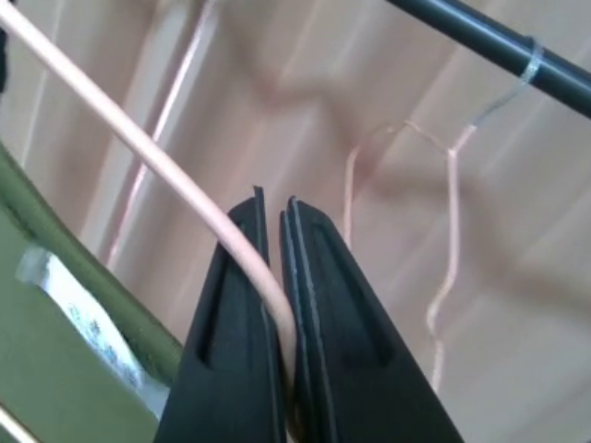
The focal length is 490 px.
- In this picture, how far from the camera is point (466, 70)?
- 521 millimeters.
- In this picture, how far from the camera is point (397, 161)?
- 566 millimeters.
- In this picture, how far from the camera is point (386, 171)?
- 574 millimeters.
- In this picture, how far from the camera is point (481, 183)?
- 561 millimeters.
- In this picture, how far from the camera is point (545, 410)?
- 655 millimeters.
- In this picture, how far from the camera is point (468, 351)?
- 642 millimeters.
